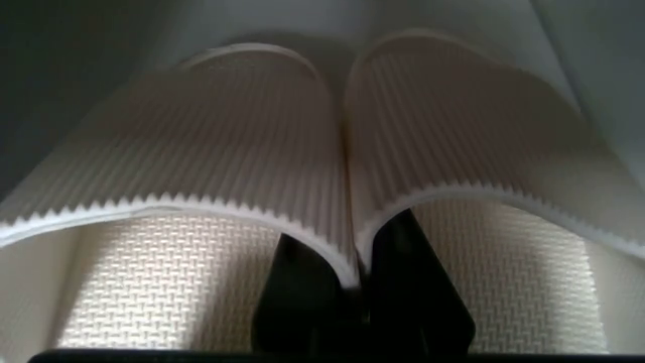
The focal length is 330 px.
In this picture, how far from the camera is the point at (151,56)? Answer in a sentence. Along the camera's viewing axis, the point at (151,56) is 21.5 centimetres out.
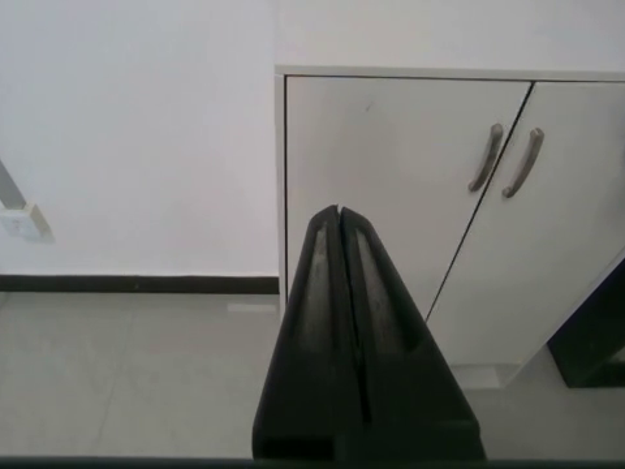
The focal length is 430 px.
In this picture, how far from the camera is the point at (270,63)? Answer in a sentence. Along the camera's viewing axis, the point at (270,63) is 65.6 centimetres out.
